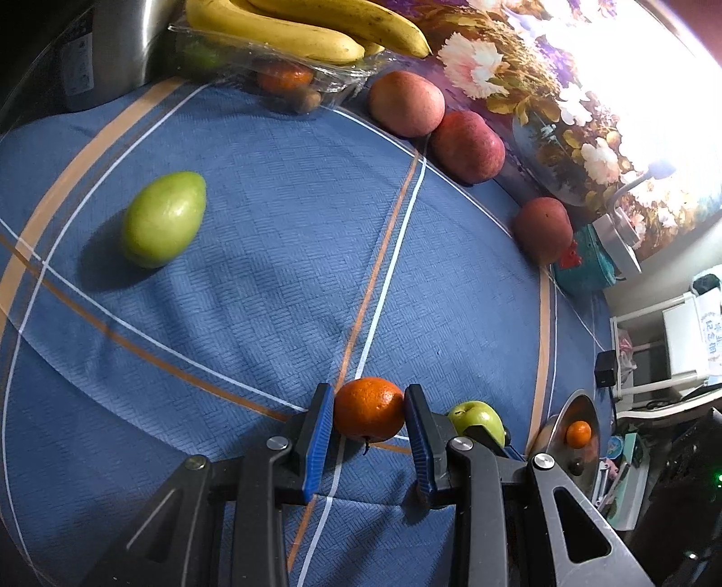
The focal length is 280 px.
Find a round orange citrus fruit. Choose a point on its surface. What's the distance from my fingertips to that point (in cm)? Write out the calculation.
Where the fingertips would meet: pixel (364, 389), depth: about 13.1 cm
Round orange citrus fruit: pixel (369, 408), depth: about 11.6 cm
Forward = object depth - fingertip depth = 11.6 - 13.1 = -1.5 cm
Right of the fingertips: about 0.2 cm
Down from the fingertips: about 0.5 cm
Straight-line distance = sqrt(forward^2 + right^2 + down^2) = sqrt((-1.5)^2 + 0.2^2 + 0.5^2) = 1.6 cm
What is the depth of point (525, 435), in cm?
21.6
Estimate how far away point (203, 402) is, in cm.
11.0
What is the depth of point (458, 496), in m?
0.06
